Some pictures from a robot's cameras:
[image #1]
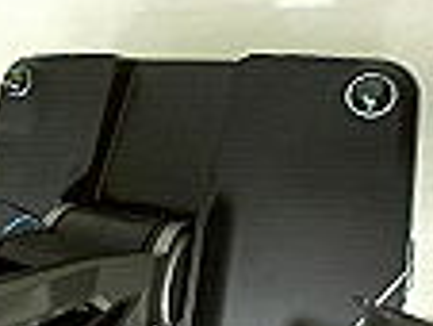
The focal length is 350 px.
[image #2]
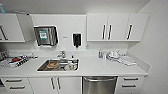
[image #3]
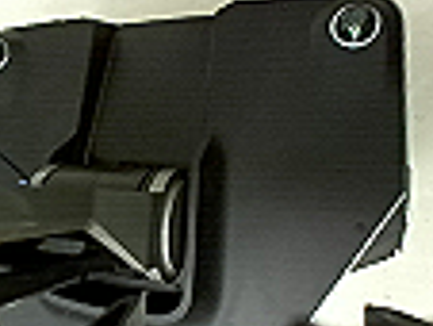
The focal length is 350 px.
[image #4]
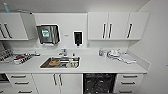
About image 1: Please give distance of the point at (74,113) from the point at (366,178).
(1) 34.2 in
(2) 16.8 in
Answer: (2) 16.8 in
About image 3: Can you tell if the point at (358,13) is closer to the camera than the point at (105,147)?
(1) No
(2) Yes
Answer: (2) Yes
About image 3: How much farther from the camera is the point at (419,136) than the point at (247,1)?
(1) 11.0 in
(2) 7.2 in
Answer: (2) 7.2 in
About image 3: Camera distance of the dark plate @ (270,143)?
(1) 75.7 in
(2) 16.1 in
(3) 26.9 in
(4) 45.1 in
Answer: (2) 16.1 in
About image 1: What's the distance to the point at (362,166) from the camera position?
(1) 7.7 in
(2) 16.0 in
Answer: (2) 16.0 in
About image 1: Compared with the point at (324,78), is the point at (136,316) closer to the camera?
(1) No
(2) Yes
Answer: (2) Yes
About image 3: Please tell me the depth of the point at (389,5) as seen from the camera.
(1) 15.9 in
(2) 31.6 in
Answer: (1) 15.9 in
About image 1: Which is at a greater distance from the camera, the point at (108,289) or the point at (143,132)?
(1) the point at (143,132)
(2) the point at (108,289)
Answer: (1) the point at (143,132)
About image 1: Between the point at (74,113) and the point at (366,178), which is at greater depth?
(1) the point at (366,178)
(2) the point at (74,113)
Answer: (2) the point at (74,113)
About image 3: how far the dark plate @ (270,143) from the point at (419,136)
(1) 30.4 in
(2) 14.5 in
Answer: (2) 14.5 in
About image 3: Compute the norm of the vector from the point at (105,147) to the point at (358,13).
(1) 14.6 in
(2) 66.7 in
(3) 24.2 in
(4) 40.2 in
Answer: (1) 14.6 in
